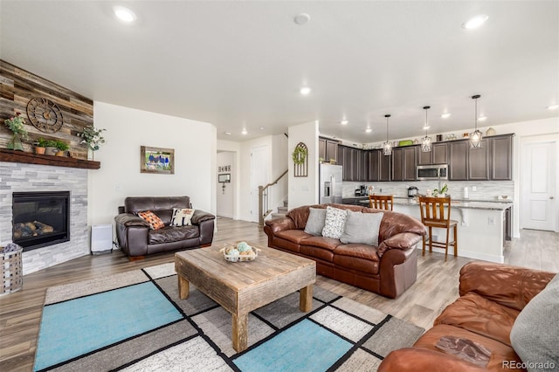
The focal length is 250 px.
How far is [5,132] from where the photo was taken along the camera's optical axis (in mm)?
3146

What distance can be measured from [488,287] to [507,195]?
5750mm

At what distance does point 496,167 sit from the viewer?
5.68m

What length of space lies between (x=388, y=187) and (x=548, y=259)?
422 cm

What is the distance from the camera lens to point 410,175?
23.2 feet

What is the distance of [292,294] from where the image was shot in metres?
2.69

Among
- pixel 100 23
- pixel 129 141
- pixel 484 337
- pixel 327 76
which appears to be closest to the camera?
pixel 484 337

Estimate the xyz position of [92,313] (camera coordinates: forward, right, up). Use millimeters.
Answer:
(2287, -1740, -1180)

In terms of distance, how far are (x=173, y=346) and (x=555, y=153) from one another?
338 inches

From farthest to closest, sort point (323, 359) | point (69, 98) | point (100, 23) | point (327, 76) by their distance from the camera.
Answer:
point (69, 98) → point (327, 76) → point (100, 23) → point (323, 359)

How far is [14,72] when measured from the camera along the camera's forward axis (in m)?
3.20

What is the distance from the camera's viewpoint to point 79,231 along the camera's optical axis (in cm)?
411

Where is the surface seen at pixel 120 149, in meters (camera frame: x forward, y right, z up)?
(4.76, -3.06, 0.70)

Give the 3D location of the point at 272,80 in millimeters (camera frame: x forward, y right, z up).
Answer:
(3492, -105, 1493)

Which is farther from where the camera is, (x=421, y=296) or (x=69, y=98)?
(x=69, y=98)

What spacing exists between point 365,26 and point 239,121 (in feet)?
12.8

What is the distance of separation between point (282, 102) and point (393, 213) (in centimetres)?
261

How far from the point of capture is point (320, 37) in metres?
2.46

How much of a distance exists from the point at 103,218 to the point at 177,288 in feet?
9.10

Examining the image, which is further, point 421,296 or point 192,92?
point 192,92

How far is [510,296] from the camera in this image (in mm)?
1554

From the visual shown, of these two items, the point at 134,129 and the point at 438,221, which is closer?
the point at 438,221

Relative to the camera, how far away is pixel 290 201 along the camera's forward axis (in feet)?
20.4
